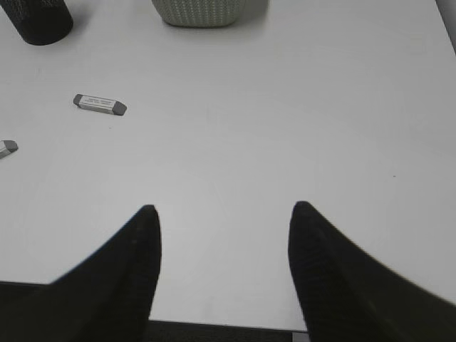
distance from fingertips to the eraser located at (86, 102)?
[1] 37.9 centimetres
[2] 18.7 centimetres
1
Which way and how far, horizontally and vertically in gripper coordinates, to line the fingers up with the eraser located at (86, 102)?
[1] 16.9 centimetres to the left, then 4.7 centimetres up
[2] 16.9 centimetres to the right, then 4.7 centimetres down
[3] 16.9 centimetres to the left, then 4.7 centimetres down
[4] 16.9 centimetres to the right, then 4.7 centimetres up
3
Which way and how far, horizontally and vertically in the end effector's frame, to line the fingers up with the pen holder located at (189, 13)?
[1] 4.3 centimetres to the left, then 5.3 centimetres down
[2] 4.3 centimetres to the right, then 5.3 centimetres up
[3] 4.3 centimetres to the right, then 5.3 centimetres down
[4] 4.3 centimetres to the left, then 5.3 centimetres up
4
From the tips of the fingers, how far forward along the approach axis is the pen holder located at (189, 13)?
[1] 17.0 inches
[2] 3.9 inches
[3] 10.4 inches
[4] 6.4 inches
1
